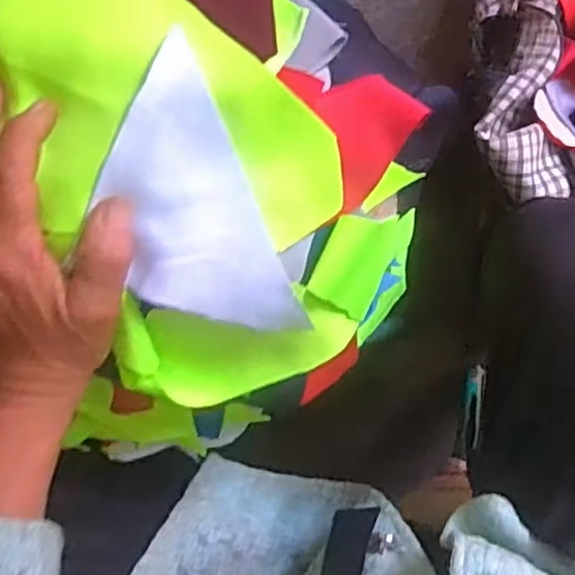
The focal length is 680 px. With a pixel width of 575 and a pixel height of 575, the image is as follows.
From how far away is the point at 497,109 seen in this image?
24.63 inches

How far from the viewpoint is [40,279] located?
0.36 m

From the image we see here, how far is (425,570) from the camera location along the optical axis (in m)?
0.42

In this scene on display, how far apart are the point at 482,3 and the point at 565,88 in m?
0.13

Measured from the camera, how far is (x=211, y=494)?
539 mm

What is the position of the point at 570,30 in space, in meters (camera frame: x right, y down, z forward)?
(0.323, -0.295, 0.705)

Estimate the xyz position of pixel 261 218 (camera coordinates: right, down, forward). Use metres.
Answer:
(-0.010, -0.038, 0.366)

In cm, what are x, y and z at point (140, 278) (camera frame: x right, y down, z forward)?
(-6.8, -0.7, 37.1)

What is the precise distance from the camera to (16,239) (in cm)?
35.5

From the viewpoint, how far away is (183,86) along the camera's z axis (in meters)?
0.34

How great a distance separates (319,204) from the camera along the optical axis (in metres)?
0.38

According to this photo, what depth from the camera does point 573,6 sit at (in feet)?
2.23

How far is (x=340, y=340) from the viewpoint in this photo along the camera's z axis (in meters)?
0.43
